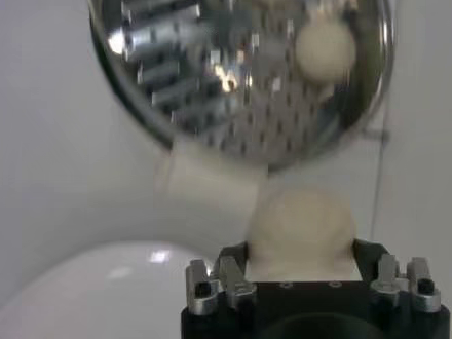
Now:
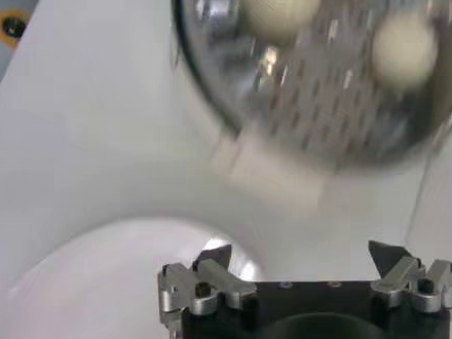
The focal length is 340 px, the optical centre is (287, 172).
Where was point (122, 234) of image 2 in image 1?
[87, 265]
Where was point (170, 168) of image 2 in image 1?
[126, 195]
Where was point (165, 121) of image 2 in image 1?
[116, 151]
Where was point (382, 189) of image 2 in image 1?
[339, 183]
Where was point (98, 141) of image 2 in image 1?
[51, 180]
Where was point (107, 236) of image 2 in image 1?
[72, 269]
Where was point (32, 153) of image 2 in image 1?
out of view
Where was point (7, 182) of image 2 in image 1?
out of view
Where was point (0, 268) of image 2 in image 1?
out of view
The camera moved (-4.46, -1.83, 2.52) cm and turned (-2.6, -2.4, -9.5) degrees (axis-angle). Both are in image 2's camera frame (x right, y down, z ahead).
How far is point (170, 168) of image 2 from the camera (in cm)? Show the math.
In image 1: (126, 195)
Lens distortion: small
Corrected for the turn = (126, 195) rotated by (2.6, 2.4, 9.5) degrees = (143, 154)
Shift in x = 143 - 170 = -27 px
Pixels from centre = 143 - 287 = -144 px
Depth = (focal length * move right - pixels from centre * move ahead) / shift = (340 * (-4.46) - (-144) * 2.52) / (-27) = (-1516.4 - (-362.88)) / (-27) = -1153.52 / (-27) = 42.7 cm
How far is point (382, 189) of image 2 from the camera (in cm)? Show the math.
In image 1: (339, 183)
Lens distortion: small
Corrected for the turn = (339, 183) rotated by (2.6, 2.4, 9.5) degrees = (352, 177)
Shift in x = 352 - 382 = -30 px
Pixels from centre = 352 - 287 = 65 px
Depth = (focal length * move right - pixels from centre * move ahead) / shift = (340 * (-4.46) - 65 * 2.52) / (-30) = (-1516.4 - 163.8) / (-30) = -1680.2 / (-30) = 56.0 cm
